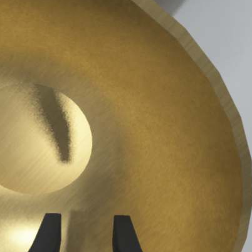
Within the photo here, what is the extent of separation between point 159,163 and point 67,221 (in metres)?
0.064

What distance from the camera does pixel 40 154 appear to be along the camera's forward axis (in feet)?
0.467

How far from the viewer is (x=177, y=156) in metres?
0.117

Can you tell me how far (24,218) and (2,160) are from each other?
0.118ft

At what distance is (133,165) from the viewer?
139 millimetres

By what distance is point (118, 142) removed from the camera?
0.140m

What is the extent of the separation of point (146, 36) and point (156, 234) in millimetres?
90

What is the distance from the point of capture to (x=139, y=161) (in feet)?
0.447

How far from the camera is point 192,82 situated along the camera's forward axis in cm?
8.3

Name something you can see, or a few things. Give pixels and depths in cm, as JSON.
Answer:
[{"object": "bowl", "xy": [60, 123], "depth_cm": 13.7}]

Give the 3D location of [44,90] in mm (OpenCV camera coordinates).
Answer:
(-39, -17, 130)

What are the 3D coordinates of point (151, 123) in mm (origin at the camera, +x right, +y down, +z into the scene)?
(11, -1, 122)

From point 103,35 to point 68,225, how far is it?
0.346 ft

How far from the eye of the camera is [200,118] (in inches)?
3.69

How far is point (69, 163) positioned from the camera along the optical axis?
14.6 cm
